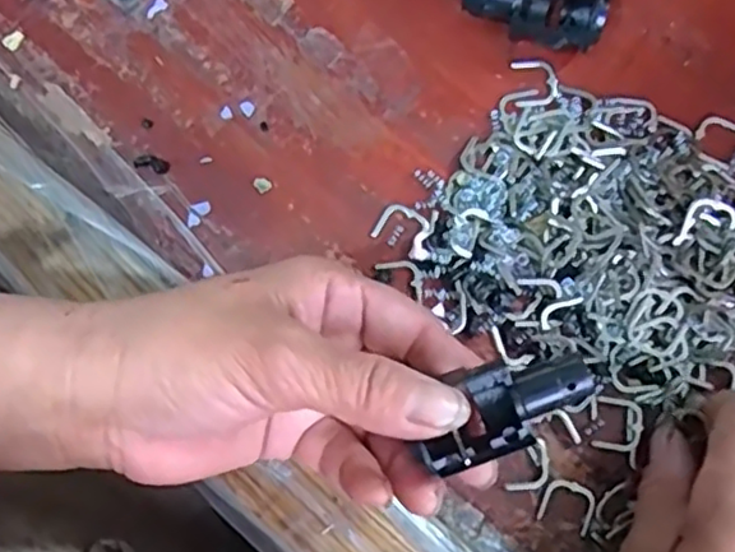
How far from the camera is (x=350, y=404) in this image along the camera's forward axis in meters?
0.197

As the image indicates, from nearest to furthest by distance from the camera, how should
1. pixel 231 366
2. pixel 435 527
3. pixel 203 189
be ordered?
pixel 231 366, pixel 435 527, pixel 203 189

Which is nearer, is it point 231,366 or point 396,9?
point 231,366

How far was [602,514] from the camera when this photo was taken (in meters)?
0.272

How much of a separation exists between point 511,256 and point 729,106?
10.6 cm

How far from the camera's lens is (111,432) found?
0.682 feet

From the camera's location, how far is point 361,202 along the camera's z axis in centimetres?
29.4

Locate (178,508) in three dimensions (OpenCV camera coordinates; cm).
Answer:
(-8.7, 10.7, 34.9)

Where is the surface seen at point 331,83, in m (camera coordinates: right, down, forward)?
(-0.014, -0.076, 0.303)

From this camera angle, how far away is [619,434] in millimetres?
277

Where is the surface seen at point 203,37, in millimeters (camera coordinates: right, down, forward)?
(-66, -96, 307)

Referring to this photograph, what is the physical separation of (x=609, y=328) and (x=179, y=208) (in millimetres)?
168

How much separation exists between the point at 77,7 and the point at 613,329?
0.247 meters

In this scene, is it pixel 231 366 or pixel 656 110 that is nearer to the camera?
pixel 231 366

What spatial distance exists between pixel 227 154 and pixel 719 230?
186 millimetres

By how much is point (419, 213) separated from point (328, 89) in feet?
0.203

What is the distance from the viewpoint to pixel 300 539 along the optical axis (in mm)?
257

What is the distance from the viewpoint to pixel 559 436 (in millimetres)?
277

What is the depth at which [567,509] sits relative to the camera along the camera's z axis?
0.273m

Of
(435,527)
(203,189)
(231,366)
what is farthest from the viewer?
(203,189)

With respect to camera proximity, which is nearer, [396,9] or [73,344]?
[73,344]

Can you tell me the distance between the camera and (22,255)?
10.84 inches

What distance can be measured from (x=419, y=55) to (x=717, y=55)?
0.383 ft
